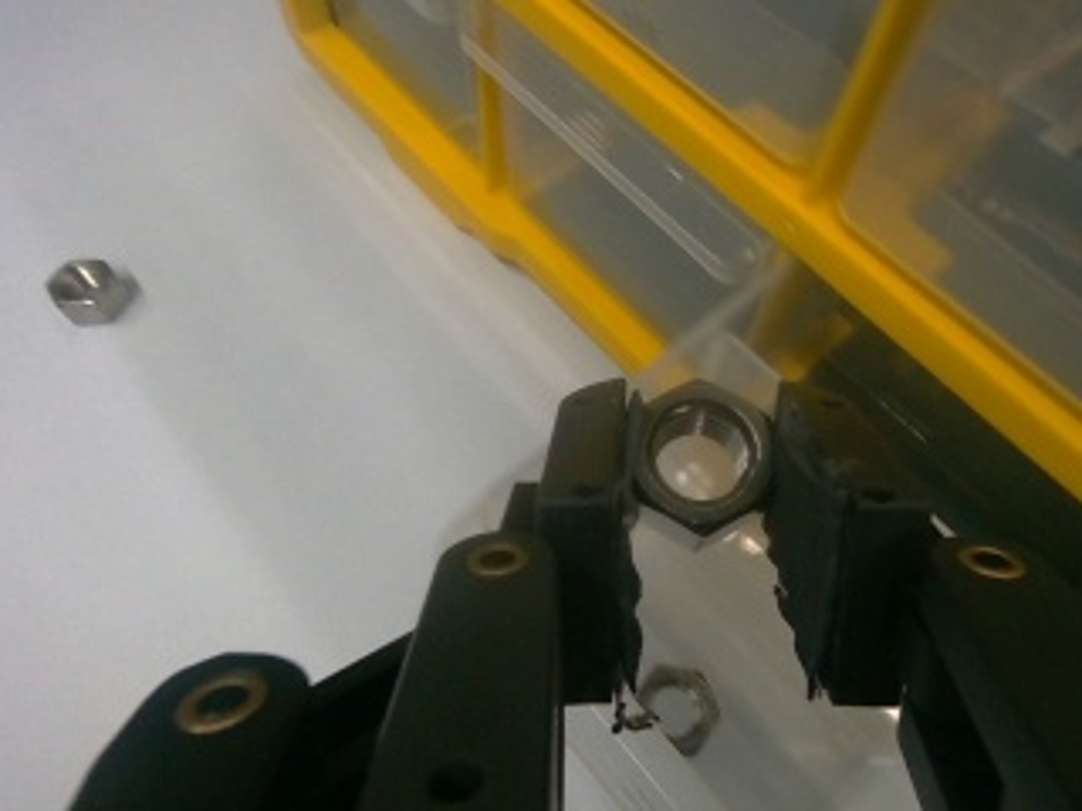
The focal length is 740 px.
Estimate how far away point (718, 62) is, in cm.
15.9
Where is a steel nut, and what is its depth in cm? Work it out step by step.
Location: (92, 292)
Edge pixels: (64, 263), (116, 316)
Size in the image = √((116 - 64)² + (316 - 263)²) = 74 px
Physical size ≈ 2.5 cm
Distance = focal length · physical size / size in the image = 740 · 2.5 / 74 = 25.0 cm
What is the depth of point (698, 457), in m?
0.093
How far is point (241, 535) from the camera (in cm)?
23.1
